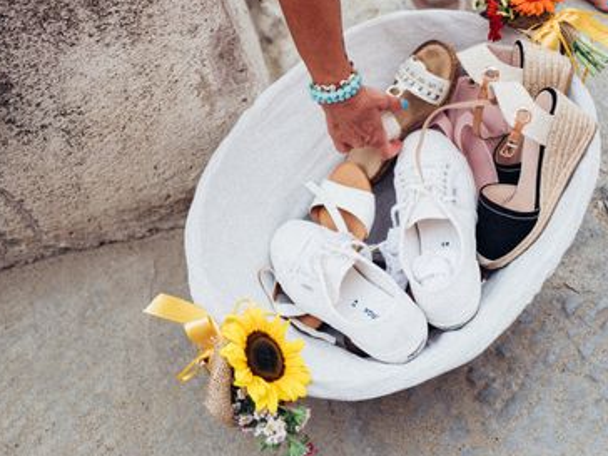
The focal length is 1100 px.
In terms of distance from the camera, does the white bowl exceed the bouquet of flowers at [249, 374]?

Yes.

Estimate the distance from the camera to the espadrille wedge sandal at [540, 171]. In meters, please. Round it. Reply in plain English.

1.4 m, roughly.

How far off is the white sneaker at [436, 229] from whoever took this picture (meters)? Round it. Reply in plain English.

Estimated at 1.4 m.

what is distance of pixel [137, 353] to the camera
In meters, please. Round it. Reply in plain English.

It's about 1.5 m away.

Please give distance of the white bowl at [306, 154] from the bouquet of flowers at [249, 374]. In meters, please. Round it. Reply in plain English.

About 0.4 m, straight-line.

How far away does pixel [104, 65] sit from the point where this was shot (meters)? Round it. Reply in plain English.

Close to 1.4 m.

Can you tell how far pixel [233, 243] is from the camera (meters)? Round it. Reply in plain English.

Its depth is about 1.5 m.

